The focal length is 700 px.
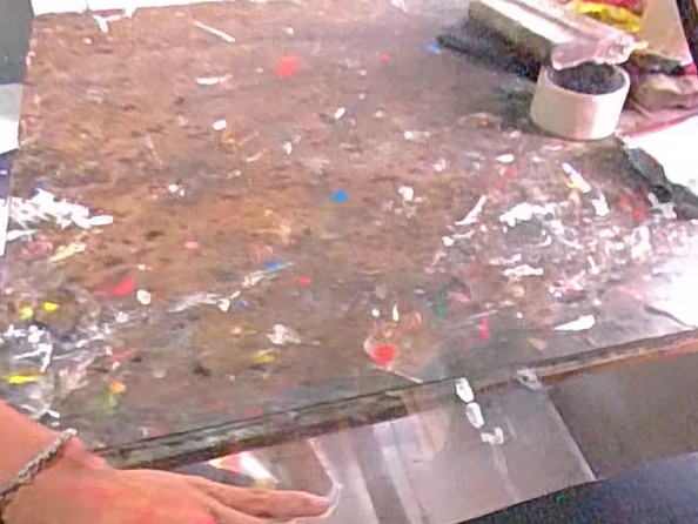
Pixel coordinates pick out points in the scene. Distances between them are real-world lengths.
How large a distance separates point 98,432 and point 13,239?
0.660 feet

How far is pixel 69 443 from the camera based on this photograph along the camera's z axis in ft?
1.216

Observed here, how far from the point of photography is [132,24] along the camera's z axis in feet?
2.664

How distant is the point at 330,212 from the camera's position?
0.588m

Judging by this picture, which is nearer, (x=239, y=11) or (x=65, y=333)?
(x=65, y=333)

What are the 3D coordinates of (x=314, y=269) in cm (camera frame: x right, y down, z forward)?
(-2.6, 0.6, 53.8)

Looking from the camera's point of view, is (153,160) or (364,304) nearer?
(364,304)

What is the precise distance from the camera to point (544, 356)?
0.487m

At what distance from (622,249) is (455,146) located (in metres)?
0.179

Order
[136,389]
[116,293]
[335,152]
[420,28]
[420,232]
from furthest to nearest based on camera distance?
[420,28]
[335,152]
[420,232]
[116,293]
[136,389]

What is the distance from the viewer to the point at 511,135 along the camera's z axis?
2.246 ft

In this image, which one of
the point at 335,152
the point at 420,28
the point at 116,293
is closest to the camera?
the point at 116,293

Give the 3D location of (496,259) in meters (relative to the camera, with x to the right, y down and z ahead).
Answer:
(0.116, -0.002, 0.556)

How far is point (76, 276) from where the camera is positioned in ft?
1.698

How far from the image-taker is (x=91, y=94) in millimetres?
691

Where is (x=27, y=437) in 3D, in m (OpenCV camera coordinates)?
(-0.165, 0.090, 0.361)

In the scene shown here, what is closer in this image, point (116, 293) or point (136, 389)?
point (136, 389)

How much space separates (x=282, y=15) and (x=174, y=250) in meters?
0.419

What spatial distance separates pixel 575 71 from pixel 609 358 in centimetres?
32.3

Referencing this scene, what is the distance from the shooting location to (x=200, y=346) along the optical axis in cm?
48.2

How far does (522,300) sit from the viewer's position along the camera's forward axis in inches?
20.89

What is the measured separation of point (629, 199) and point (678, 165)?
0.057m

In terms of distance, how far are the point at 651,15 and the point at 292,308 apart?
515mm
